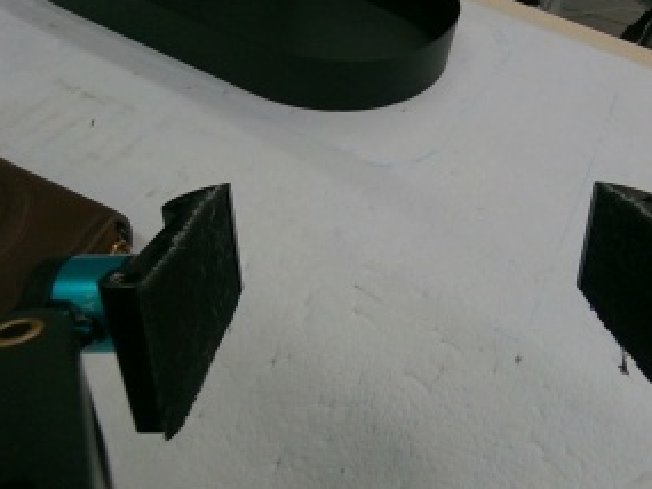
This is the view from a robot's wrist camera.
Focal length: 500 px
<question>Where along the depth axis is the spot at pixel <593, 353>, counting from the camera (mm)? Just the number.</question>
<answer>177</answer>
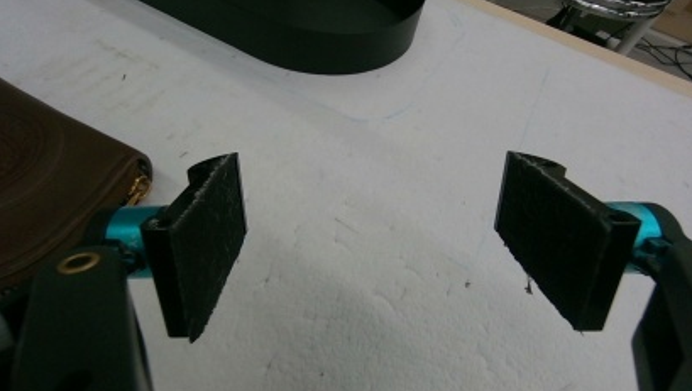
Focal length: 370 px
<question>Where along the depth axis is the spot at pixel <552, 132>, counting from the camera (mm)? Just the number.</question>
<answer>237</answer>
